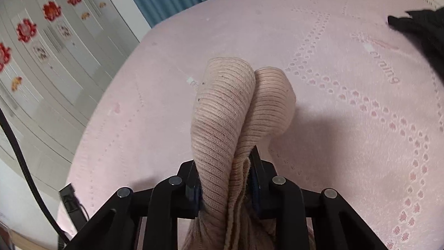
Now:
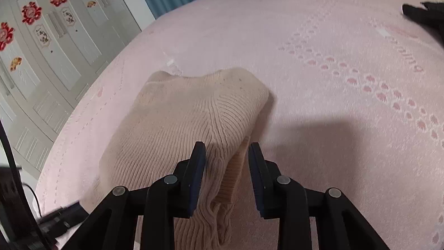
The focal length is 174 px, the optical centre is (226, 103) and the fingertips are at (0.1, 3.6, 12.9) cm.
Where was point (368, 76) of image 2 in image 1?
[353, 92]
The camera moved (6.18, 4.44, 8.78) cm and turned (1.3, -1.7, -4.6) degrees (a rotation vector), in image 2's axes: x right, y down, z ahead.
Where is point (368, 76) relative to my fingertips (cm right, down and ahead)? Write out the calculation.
Same point in image 1: (353, 92)
Lens distortion: too large to triangulate
Depth by eye ≈ 19.1 cm
Right of the camera ≈ 20.9 cm
Down from the camera ≈ -3.9 cm
Offset = (right, down, depth) − fingertips = (20.9, -3.9, 19.1) − (0.1, 3.6, 12.9) = (20.8, -7.5, 6.2) cm
Would closing now pinch that exact spot? no
